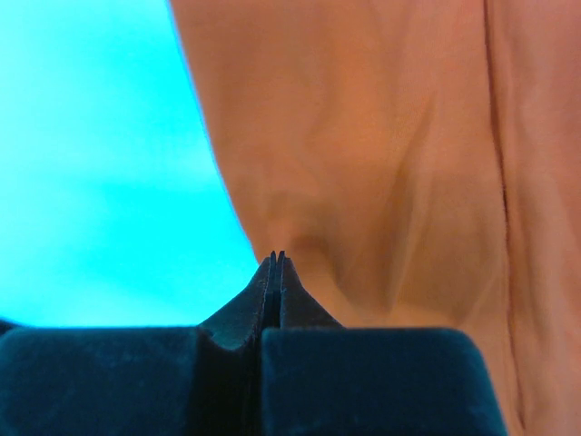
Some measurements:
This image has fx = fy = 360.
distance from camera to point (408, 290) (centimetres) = 17
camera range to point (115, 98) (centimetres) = 17
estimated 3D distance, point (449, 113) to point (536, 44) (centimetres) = 3
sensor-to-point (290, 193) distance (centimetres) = 16
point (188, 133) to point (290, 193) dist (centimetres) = 5
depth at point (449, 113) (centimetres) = 13
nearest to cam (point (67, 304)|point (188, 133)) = point (188, 133)
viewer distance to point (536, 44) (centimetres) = 11
